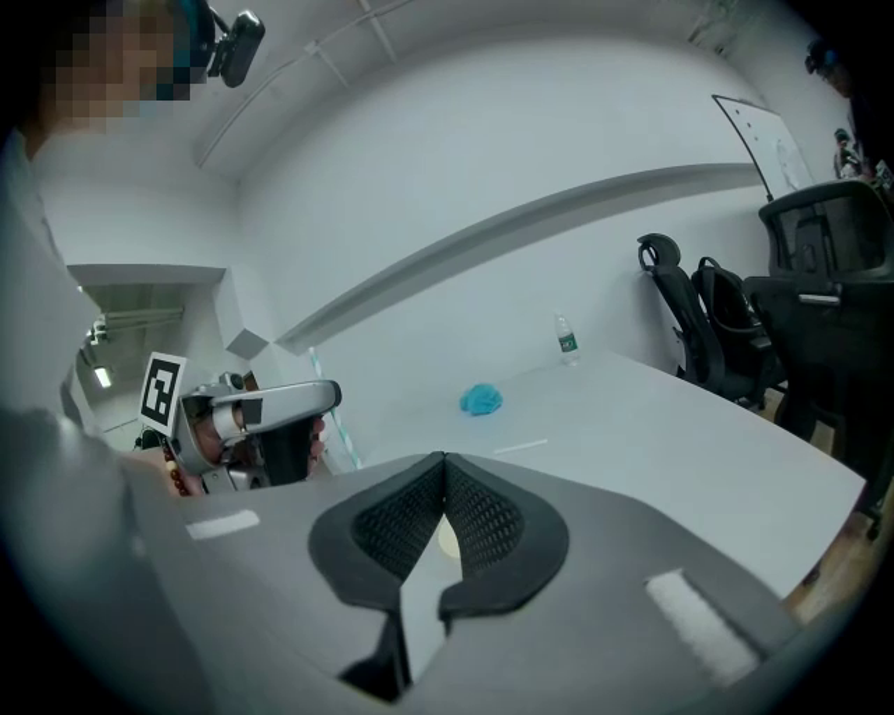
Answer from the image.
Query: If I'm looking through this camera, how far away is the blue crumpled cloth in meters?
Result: 0.740 m
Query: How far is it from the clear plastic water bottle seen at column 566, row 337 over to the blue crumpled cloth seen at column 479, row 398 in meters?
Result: 0.418 m
